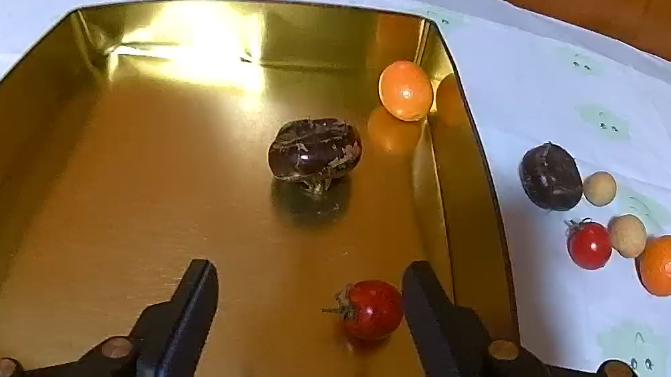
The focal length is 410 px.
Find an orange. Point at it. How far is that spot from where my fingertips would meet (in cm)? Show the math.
Where the fingertips would meet: at (307, 266), depth ≈ 13.1 cm
Orange: at (406, 90), depth ≈ 24.7 cm
Ahead = object depth - fingertip depth = 24.7 - 13.1 = 11.6 cm
Right of the fingertips ≈ 6.1 cm
Down from the fingertips ≈ -7.8 cm
Total distance = sqrt(ahead^2 + right^2 + down^2) = sqrt(11.6^2 + 6.1^2 + (-7.8)^2) = 15.3 cm
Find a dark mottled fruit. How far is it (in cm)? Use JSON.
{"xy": [315, 149], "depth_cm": 19.2}
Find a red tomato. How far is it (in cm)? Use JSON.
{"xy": [370, 310], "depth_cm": 15.5}
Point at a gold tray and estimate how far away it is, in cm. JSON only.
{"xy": [45, 122], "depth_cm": 25.1}
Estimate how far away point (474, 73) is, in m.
0.319
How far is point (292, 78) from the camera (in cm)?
29.1
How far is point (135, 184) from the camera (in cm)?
22.1
